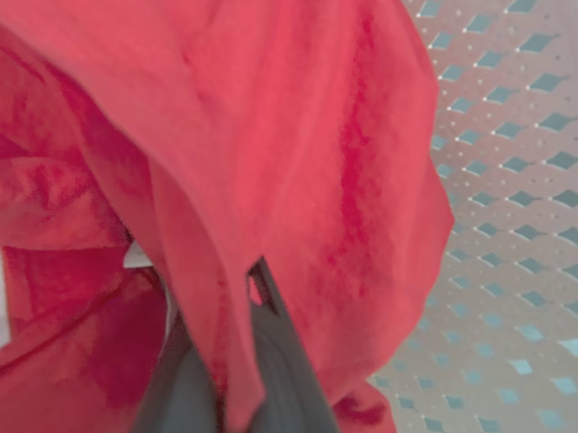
What's the as-the-crow-flies distance from the spot at (x=462, y=44) to the spot at (x=523, y=425)? [m] Roughly 0.134 m.
What's the depth to the spot at (x=577, y=412)? [m] Somewhere near 0.137 m.
What distance separates the spot at (x=523, y=425) from the camera? [m] That's 0.146 m.
Is distance camera to the spot at (x=462, y=44) smaller than 0.4 m? Yes or no? yes
Estimate depth: the spot at (x=552, y=312). [m] That's 0.152 m.
What's the distance from my viewpoint to the spot at (x=554, y=187)? [m] It's about 0.144 m away.
